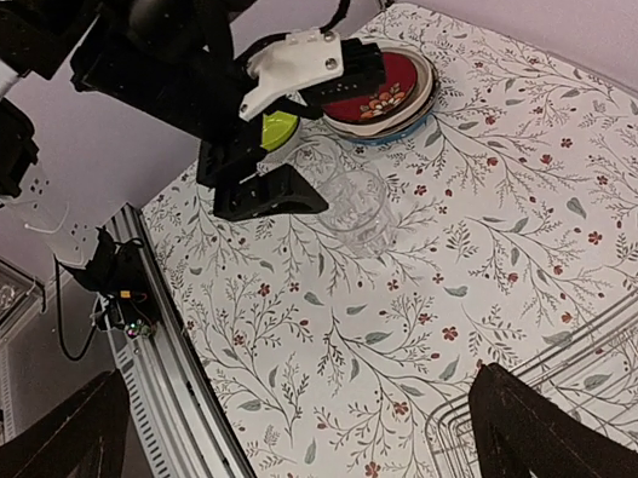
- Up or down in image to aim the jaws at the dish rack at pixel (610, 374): Down
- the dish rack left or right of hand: Right
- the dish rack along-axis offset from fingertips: 0.12 m
